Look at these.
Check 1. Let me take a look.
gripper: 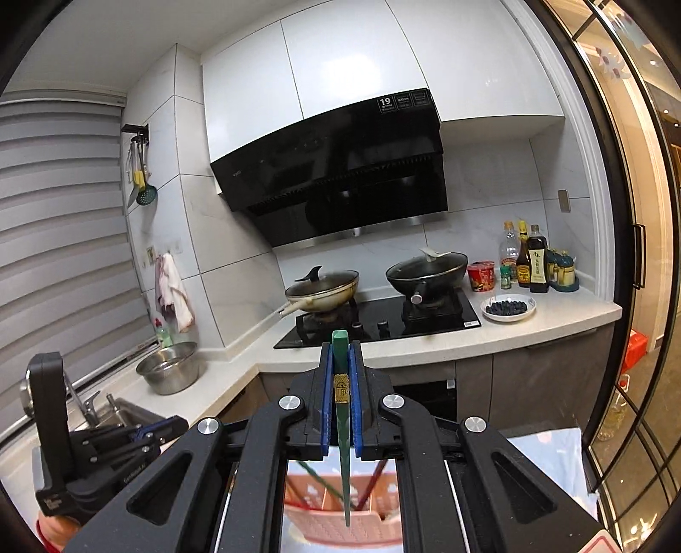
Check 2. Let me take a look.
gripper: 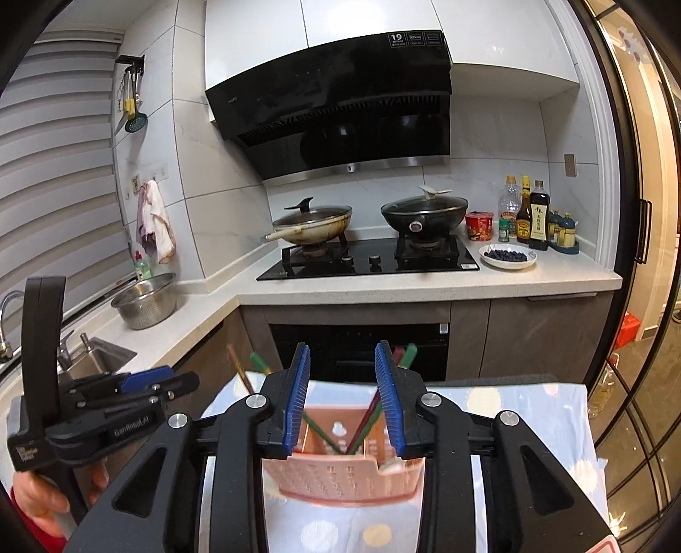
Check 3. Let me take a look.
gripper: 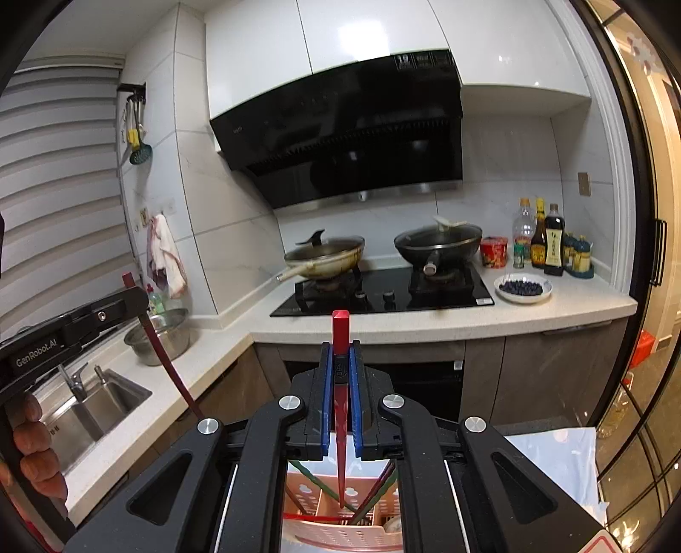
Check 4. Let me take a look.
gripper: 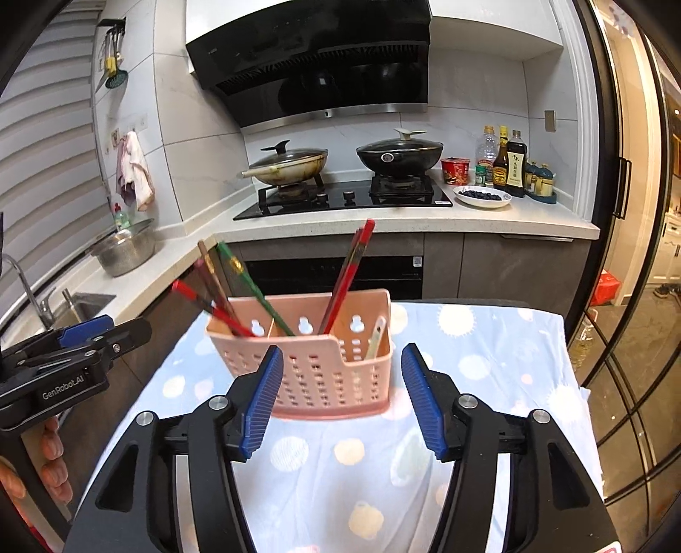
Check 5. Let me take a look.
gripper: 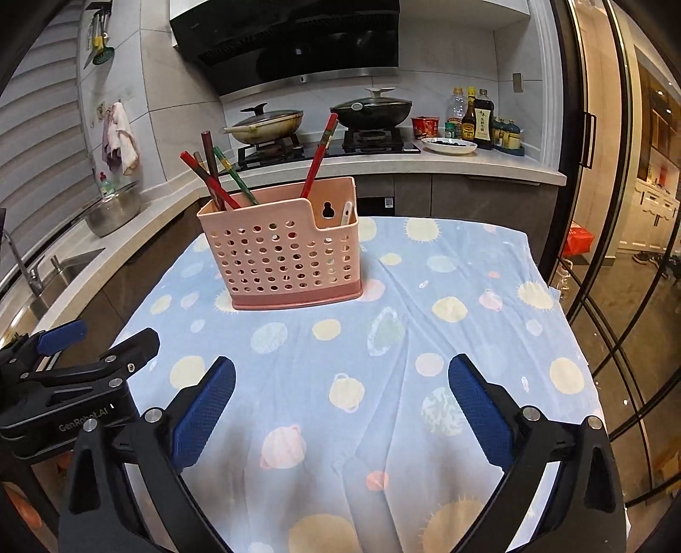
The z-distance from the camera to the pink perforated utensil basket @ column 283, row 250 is 29.3 centimetres.
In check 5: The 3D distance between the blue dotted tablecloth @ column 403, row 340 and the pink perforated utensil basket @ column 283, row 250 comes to 16.8 centimetres.
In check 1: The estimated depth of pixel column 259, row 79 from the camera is 79.7 centimetres.
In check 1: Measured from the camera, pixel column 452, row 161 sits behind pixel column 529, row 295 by 21.6 centimetres.
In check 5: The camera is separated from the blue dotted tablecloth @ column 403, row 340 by 28.3 centimetres.
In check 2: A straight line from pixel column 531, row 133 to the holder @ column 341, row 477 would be 142.2 centimetres long.
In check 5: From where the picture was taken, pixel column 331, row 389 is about 24.6 centimetres away.
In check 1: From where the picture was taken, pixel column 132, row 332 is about 92.3 centimetres away.
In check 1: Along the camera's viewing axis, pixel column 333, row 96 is 75.7 centimetres out.
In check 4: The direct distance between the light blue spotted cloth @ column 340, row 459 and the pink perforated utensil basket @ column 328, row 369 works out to 11.4 centimetres.
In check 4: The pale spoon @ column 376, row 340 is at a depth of 28.8 centimetres.
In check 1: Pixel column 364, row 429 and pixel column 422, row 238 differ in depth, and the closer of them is pixel column 364, row 429.
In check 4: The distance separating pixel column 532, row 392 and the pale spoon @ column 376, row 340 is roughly 24.0 centimetres.
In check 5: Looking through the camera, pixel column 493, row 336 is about 26.8 centimetres away.
